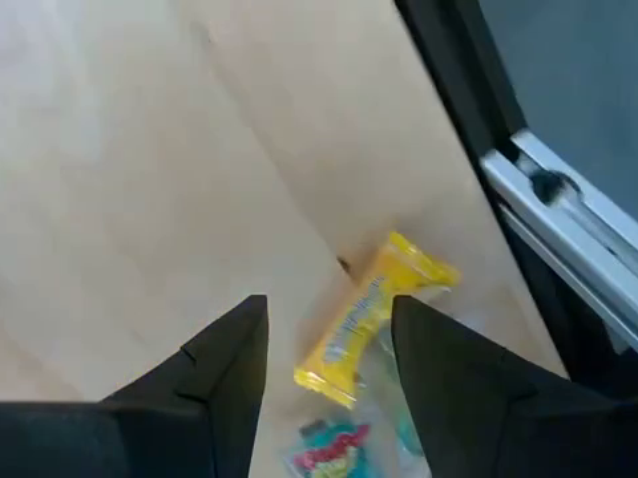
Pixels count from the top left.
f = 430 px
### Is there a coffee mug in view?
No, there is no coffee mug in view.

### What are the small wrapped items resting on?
A pale, wood-like surface

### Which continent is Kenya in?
Kenya is in Africa.

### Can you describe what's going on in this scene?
Two dark gripper fingers reach in over a pale, wood-like surface where a few small wrapped items lie close together. One wrapper is bright yellow, and another nearby is teal with some red. Along the right side there is a black edge with a silver metal rail.

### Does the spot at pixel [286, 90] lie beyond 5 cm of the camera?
yes

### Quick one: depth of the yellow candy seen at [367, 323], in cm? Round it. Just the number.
14

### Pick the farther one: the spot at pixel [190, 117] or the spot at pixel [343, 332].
spot at pixel [343, 332]

